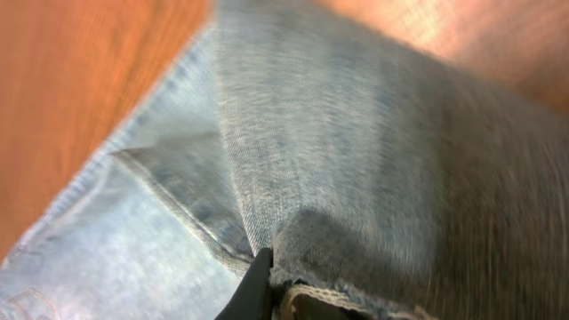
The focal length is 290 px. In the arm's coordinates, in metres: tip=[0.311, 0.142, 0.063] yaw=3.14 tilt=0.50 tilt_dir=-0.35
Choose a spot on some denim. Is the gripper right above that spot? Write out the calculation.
Denim: at (315, 146)
Going straight down, the gripper lands at: (341, 195)
Gap right in the image ≈ -0.016 m
Gap up in the image ≈ 0.024 m
Image right, in the arm's axes = (cos(yaw), sin(yaw)) = (cos(3.14), sin(3.14)) = (-1.000, 0.002)
Image up, in the arm's axes = (-sin(yaw), cos(yaw)) = (-0.002, -1.000)
Move = gap right · image right + gap up · image up = -0.016 · (-1.000, 0.002) + 0.024 · (-0.002, -1.000) = (0.016, -0.024) m
Target = tip + move = (0.311, 0.142) + (0.016, -0.024) = (0.327, 0.118) m
Distance to move = √(0.016² + (-0.024)²) = 0.029 m
Lined up (within 0.02 m)? 0.029 ≥ 0.02, so no
